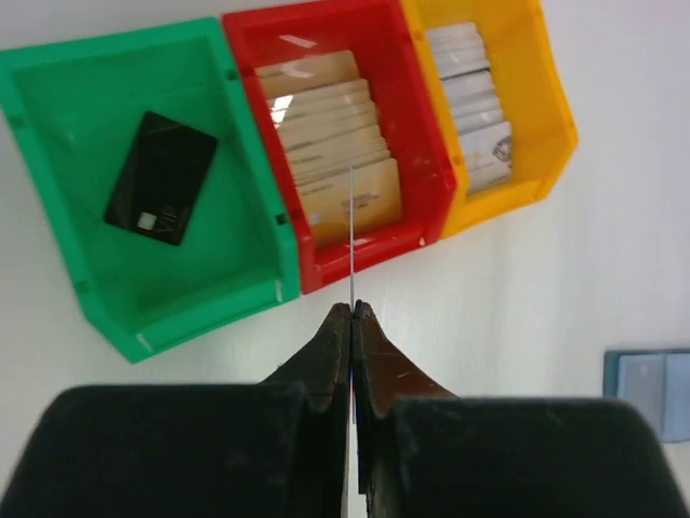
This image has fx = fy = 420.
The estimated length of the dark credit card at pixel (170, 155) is 3.3 inches.
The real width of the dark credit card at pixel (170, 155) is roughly 2.1 inches.
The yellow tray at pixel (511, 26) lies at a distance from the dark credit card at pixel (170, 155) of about 11.2 inches.
